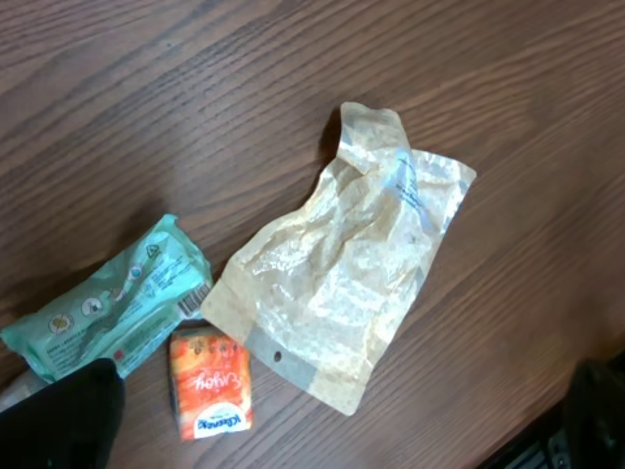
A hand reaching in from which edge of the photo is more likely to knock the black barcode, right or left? Left.
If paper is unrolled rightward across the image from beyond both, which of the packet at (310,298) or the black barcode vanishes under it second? The packet.
